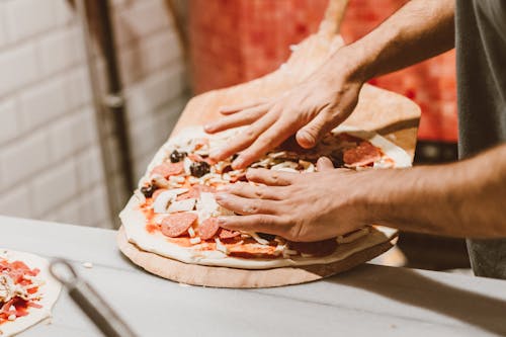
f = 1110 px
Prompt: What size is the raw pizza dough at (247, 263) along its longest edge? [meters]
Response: Around 0.323 meters long.

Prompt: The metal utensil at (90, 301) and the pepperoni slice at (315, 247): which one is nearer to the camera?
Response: The closer one is the metal utensil.

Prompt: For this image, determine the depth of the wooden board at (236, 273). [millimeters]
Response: It's roughly 1181 millimeters from the lens.

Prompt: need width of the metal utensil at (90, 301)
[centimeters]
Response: Looks like 2.0 centimeters.

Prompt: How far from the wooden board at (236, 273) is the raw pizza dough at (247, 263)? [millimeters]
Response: I'd say 17 millimeters.

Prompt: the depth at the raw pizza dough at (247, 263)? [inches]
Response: Around 46.7 inches.

